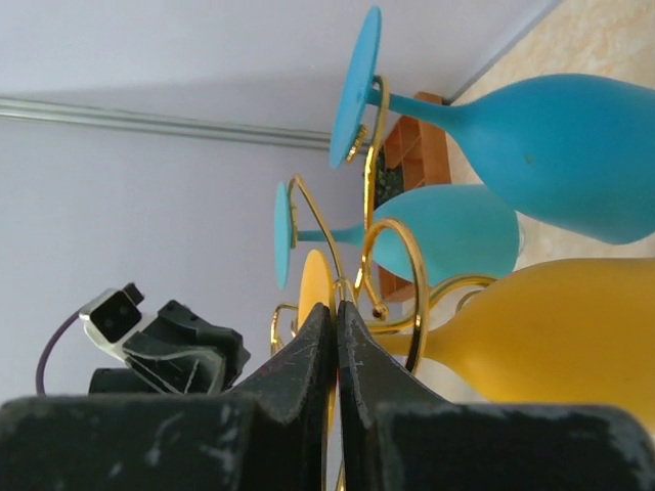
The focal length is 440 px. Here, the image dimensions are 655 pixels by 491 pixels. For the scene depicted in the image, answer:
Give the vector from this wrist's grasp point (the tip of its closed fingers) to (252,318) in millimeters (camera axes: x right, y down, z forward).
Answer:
(-157, 129, 771)

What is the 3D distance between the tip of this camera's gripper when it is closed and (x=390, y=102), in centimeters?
10.3

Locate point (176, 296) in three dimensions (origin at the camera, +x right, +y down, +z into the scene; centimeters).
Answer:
(-30.0, 10.1, 89.5)

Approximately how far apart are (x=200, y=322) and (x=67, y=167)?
64.8cm

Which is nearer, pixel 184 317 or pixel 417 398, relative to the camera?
pixel 417 398

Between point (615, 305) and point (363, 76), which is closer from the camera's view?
point (615, 305)

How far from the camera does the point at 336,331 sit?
11.7 cm

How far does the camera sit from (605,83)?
219 millimetres

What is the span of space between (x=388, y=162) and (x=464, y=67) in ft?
0.855

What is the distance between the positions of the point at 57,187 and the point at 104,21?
372 mm

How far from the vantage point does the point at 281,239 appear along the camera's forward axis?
12.67 inches

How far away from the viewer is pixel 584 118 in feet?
0.677

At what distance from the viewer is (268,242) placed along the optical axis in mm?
953

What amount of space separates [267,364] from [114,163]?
93.5 centimetres

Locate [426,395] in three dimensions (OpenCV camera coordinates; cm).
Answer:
(1.7, 2.6, 7.6)

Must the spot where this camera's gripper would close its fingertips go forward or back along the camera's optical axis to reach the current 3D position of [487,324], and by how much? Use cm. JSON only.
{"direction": "forward", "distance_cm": 2.0}

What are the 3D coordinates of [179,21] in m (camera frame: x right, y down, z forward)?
(-0.212, -0.322, 0.645)

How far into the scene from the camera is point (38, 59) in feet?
2.424

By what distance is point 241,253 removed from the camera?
3.071ft

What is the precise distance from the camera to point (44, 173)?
87.6 cm

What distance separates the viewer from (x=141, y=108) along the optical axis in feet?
2.928

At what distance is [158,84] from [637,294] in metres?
0.826

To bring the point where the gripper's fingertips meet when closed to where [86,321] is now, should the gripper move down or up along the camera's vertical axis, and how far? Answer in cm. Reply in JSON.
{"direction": "down", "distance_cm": 5.1}

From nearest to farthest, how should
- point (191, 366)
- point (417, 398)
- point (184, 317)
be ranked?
1. point (417, 398)
2. point (191, 366)
3. point (184, 317)

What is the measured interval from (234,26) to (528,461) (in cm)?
72.2

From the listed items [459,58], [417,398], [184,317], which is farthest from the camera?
[459,58]

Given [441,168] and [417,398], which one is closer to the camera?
[417,398]
